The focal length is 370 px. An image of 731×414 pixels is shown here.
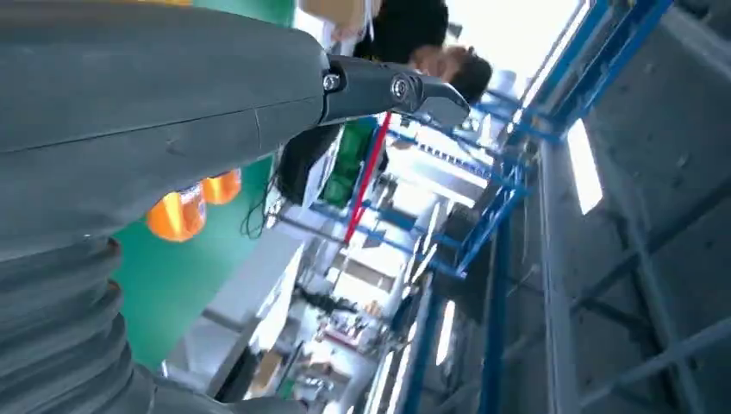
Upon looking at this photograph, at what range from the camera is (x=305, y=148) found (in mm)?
981
